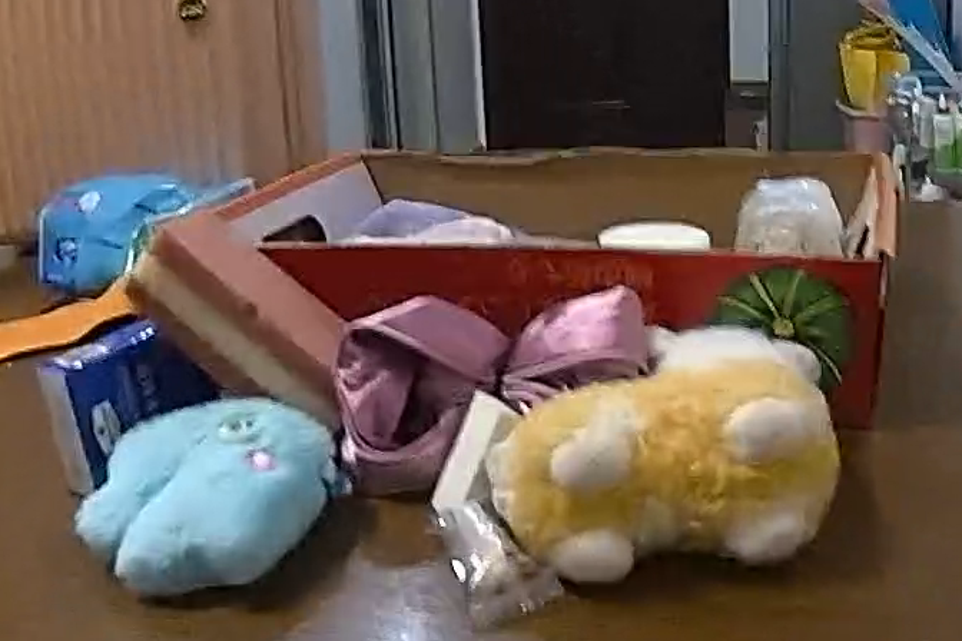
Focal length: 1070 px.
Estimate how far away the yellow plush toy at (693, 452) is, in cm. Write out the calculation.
Actual size: about 10.2 cm
Opposite edges: (489, 477), (836, 436)
Size in the image = sqrt((836 - 489)^2 + (477 - 436)^2) = 349 px
Depth = focal length * actual size / size in the image = 1070 * 10.2 / 349 = 31.3 cm
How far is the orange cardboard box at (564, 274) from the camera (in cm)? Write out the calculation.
Actual size: about 26.8 cm
Opposite edges: (149, 254), (887, 291)
Size in the image = sqrt((887 - 149)^2 + (291 - 254)^2) = 739 px
Depth = focal length * actual size / size in the image = 1070 * 26.8 / 739 = 38.8 cm
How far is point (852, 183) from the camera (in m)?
0.581
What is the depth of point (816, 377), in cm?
38.2
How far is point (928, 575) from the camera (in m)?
0.313
